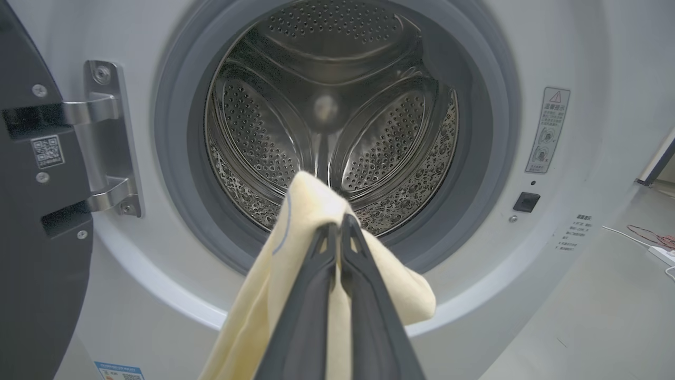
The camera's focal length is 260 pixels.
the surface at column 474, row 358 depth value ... 37 cm
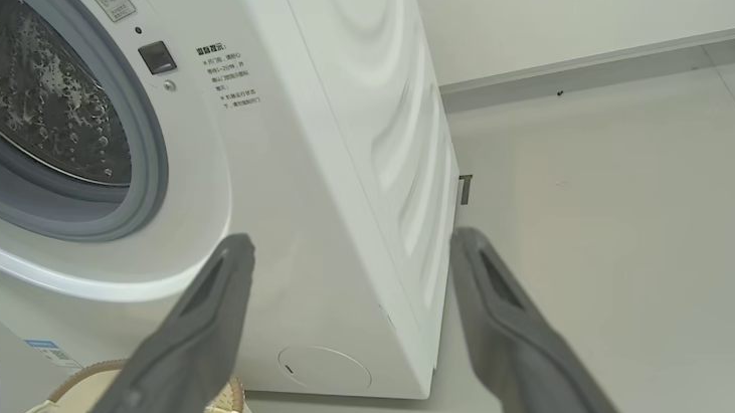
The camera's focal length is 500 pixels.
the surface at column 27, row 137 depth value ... 55 cm
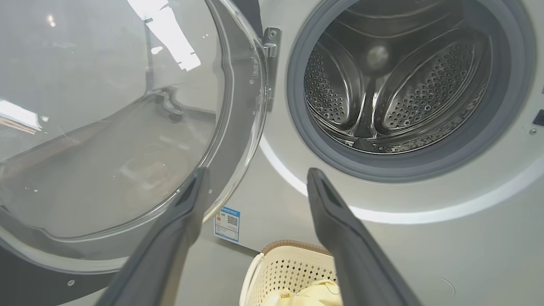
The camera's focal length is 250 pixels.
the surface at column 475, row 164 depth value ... 41 cm
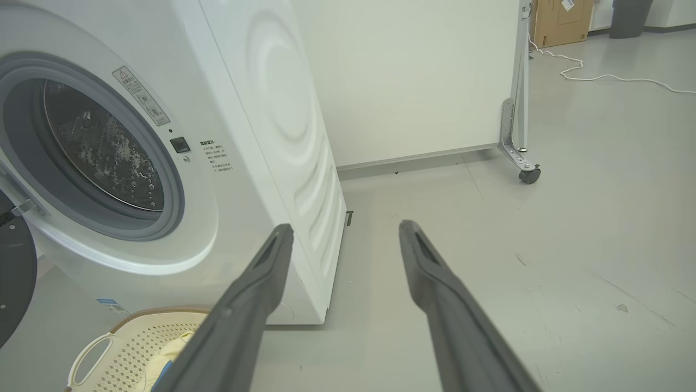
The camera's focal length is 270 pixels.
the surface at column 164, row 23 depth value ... 28 cm
